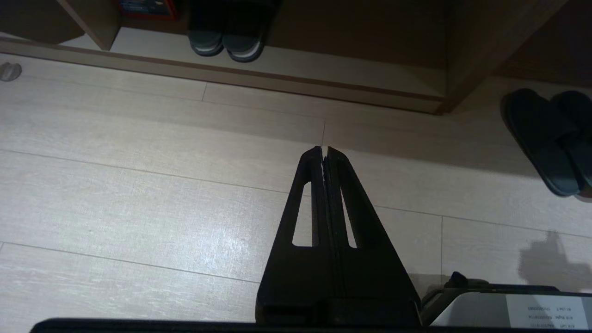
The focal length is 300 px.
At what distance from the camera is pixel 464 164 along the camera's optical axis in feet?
2.324

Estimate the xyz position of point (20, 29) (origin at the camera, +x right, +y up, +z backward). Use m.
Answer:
(-0.657, 0.332, -0.710)

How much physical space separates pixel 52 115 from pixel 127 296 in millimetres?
477

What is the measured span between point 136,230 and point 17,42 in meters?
0.538

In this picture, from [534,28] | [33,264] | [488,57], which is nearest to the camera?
[534,28]

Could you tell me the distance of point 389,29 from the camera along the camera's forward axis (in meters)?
0.724

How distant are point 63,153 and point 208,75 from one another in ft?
1.266

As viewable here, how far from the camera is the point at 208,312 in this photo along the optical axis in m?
0.604

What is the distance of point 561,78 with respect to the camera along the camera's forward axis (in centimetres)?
77.6

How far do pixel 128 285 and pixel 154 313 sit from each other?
0.269 ft

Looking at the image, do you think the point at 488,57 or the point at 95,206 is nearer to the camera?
the point at 488,57

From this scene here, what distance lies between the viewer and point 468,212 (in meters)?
0.676

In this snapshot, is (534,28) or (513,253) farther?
(513,253)

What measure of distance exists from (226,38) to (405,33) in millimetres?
422

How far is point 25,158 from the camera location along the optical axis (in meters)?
0.692

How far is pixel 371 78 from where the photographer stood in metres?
0.687

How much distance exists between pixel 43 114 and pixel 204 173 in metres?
0.432

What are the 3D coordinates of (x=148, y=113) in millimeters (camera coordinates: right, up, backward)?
(-363, 137, -731)

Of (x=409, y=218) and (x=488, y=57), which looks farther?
(x=409, y=218)

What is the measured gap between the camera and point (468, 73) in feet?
1.958

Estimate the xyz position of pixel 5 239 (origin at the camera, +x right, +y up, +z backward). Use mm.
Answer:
(-623, -151, -638)

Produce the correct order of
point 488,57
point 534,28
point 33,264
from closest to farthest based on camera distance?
point 534,28
point 488,57
point 33,264

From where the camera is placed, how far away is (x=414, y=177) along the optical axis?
0.697 m
